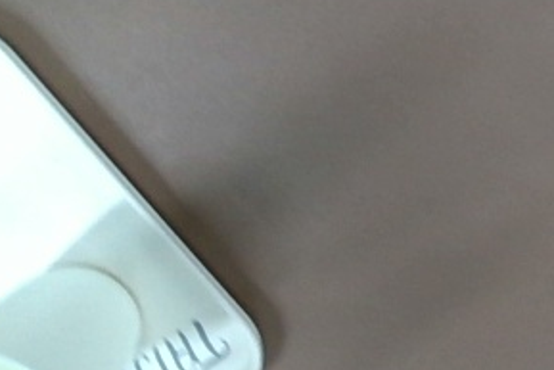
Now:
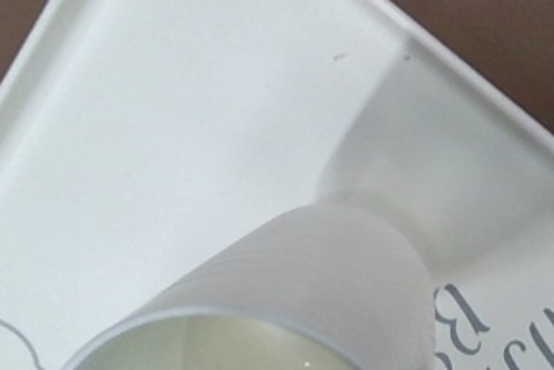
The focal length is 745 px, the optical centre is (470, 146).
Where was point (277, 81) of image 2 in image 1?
[5, 163]
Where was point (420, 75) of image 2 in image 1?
[106, 185]
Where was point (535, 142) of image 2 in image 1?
[174, 243]
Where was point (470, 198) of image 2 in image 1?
[127, 265]
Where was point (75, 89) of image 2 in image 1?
out of view
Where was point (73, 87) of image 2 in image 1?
out of view
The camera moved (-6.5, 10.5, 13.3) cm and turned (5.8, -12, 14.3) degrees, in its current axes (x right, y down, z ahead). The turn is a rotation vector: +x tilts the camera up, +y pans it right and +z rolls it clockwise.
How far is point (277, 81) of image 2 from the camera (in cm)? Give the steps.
Match in image 1: (5, 163)
Lens distortion: small
Without the rotation = (5, 163) rotated by (-5.8, 12, -14.3) degrees = (219, 320)
Disparity in y = 320 − 81 = 239 px
Pixels from centre = 320 − 146 = 174 px
Depth = (focal length × move down − pixels from centre × move ahead) / disparity = (745 × 10.5 − 174 × 13.3) / 239 = (7822.5 − 2314.2) / 239 = 5508.3 / 239 = 23.0 cm
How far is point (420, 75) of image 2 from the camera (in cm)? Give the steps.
Match in image 1: (106, 185)
Lens distortion: small
Without the rotation = (106, 185) rotated by (-5.8, 12, -14.3) degrees = (307, 321)
Disparity in y = 321 − 75 = 246 px
Pixels from centre = 321 − 146 = 175 px
Depth = (focal length × move down − pixels from centre × move ahead) / disparity = (745 × 10.5 − 175 × 13.3) / 246 = (7822.5 − 2327.5) / 246 = 5495 / 246 = 22.3 cm
